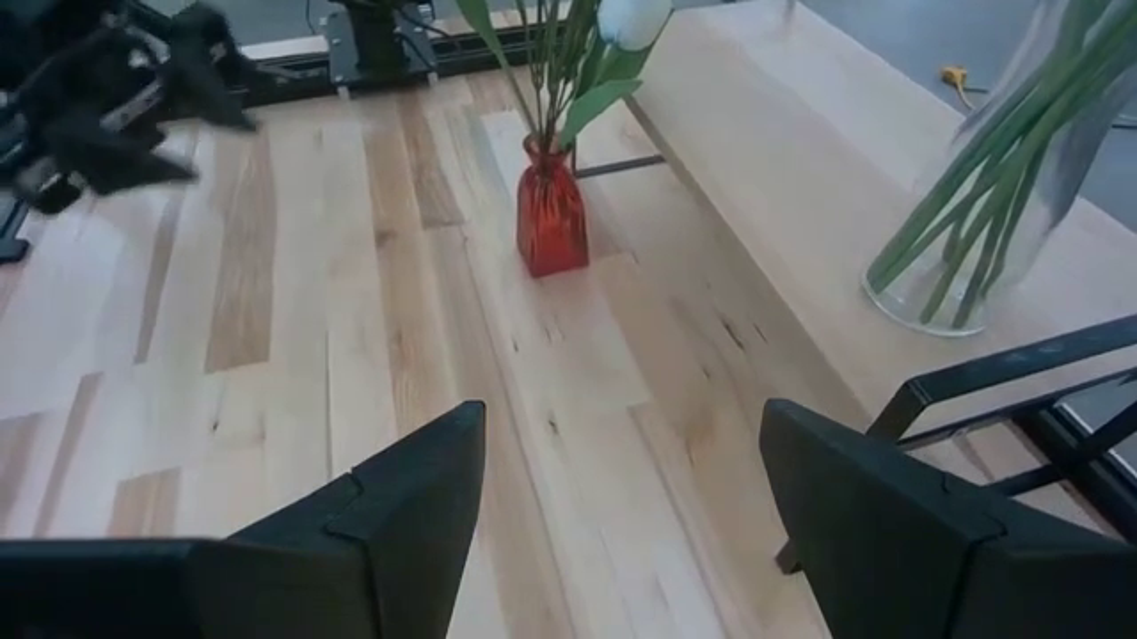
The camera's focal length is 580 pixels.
Query: How wide should I open the fingers to get around the red vase at (551, 205)?
Result: 53 millimeters.
